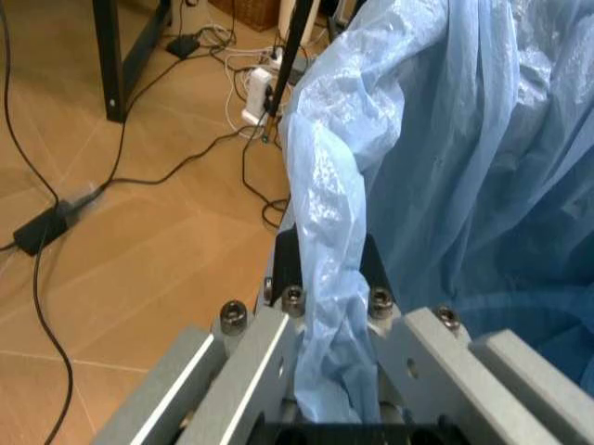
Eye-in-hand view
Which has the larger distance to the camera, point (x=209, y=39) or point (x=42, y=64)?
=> point (x=209, y=39)
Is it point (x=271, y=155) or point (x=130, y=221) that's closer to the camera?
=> point (x=130, y=221)
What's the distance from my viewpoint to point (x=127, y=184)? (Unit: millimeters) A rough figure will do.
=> 914
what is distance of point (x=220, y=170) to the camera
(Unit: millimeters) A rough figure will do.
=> 1064
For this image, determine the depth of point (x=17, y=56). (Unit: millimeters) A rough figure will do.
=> 1100
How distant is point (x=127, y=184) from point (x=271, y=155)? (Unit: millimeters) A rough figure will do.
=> 518
